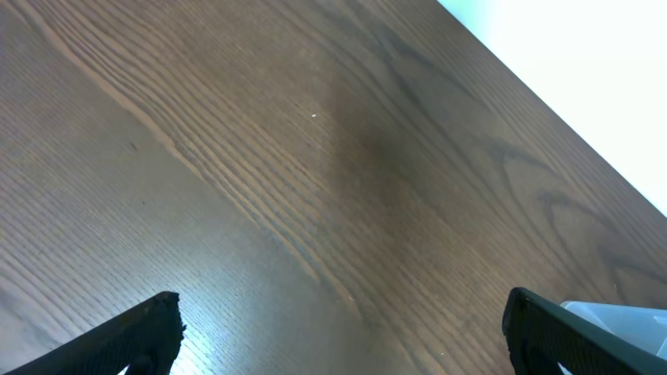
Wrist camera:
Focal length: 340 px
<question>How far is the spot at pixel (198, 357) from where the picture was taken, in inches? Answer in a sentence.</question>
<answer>The spot at pixel (198, 357) lies at roughly 12.5 in from the camera.</answer>
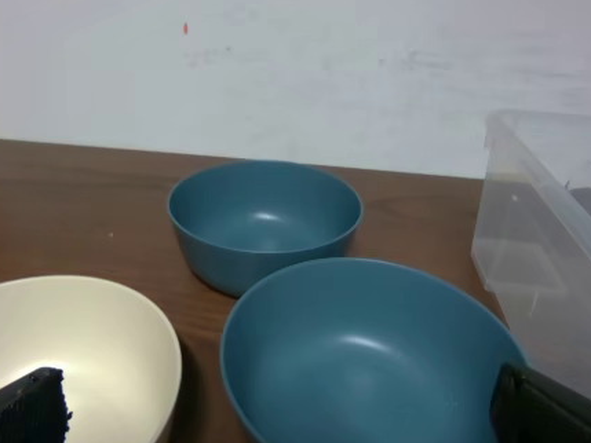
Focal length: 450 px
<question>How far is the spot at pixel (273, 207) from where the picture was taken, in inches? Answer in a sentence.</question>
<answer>The spot at pixel (273, 207) lies at roughly 18.4 in from the camera.</answer>
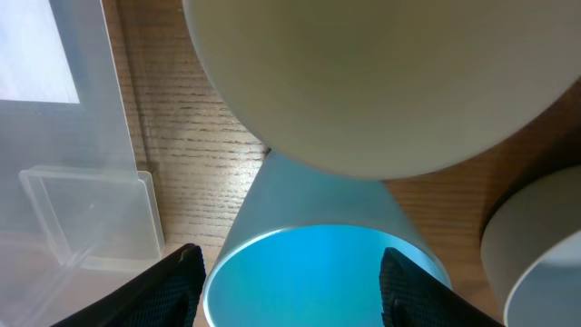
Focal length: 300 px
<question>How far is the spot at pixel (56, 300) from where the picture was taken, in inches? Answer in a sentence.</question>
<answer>The spot at pixel (56, 300) lies at roughly 8.8 in from the camera.</answer>
